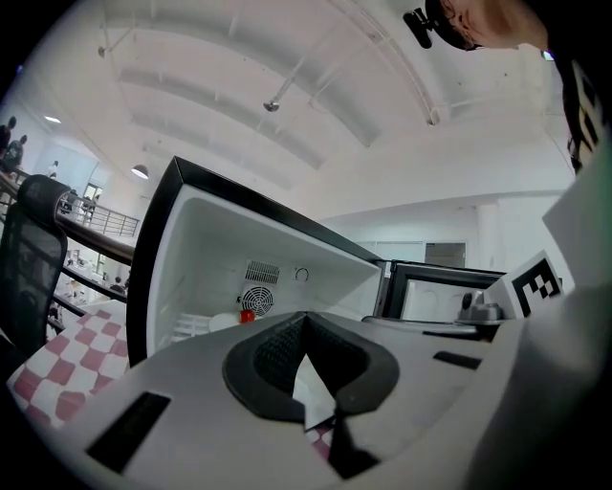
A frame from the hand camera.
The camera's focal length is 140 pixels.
- Tell me how far into the scene the point seen at (223, 323) sits, measured from the camera. Measure in millimetres. Format: JSON
- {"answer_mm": 265}
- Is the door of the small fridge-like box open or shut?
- The door is open.
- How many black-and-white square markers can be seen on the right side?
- One
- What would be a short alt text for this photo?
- Gripper facing an open mini fridge
- how far away is the surface at (274, 309) from the point seen at (248, 315)
Measure in millimetres. Format: JSON
- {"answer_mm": 91}
- Is the surface at (290, 285) or is the point seen at (248, 315) the farther one from the camera? Format: JSON
- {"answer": "surface at (290, 285)"}
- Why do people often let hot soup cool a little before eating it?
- They let it cool so that it doesn't burn their mouth.
- I want to know how far the surface at (391, 367) is from the camera. Measure in millimetres. Format: JSON
- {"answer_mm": 43}
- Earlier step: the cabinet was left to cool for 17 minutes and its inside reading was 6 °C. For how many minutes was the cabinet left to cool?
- It was left to cool for 17 minutes.
